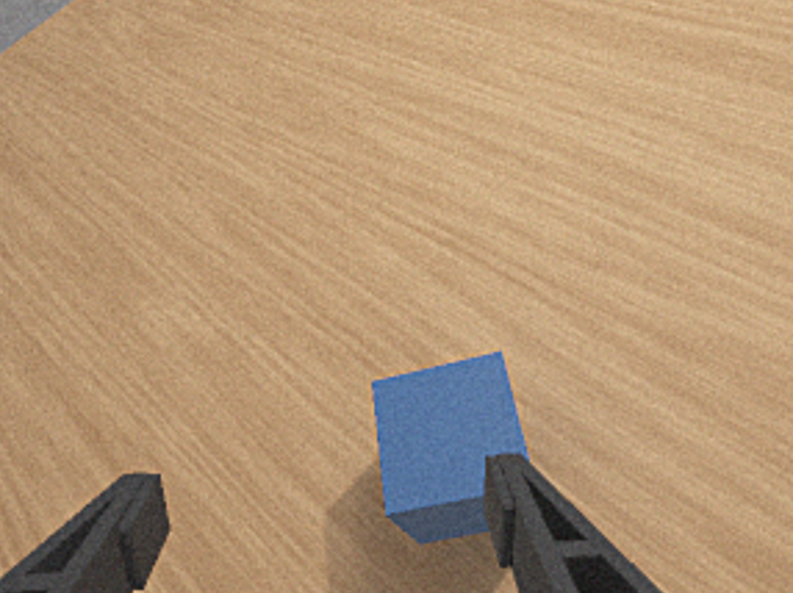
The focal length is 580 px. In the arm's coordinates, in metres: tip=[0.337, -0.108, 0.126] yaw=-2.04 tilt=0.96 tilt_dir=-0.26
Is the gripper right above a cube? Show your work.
Cube: pixel (445, 444)
Spot straight below the gripper: (451, 583)
Error right in the image ≈ 0.010 m
Error up in the image ≈ 0.035 m
Image right, in the arm's axes = (cos(yaw), sin(yaw)) = (cos(-2.04), sin(-2.04)) = (-0.452, -0.892)
Image up, in the arm's axes = (-sin(yaw), cos(yaw)) = (0.892, -0.452)
Move = error right × image right + error up × image up = 0.010 × (-0.452, -0.892) + 0.035 × (0.892, -0.452) = (0.027, -0.025) m
Goal = tip + move = (0.337, -0.108) + (0.027, -0.025) = (0.364, -0.133) m
Length of the move = √(0.027² + (-0.025)²) = 0.037 m
Lined up (within 0.02 m)? 0.037 ≥ 0.02, so no
